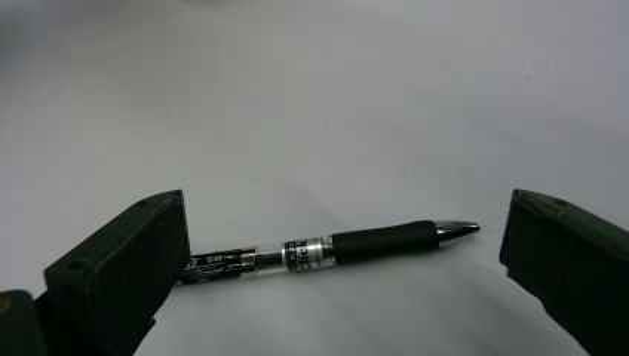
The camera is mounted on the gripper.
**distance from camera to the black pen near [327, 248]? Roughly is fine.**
12 centimeters.

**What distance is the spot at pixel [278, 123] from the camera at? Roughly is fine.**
17 centimeters.

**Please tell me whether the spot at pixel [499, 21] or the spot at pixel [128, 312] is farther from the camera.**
The spot at pixel [499, 21].

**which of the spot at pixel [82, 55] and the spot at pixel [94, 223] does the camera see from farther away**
The spot at pixel [82, 55].

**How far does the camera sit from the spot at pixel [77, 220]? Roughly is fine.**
16 centimeters.

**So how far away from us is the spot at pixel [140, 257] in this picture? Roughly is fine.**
7 centimeters.

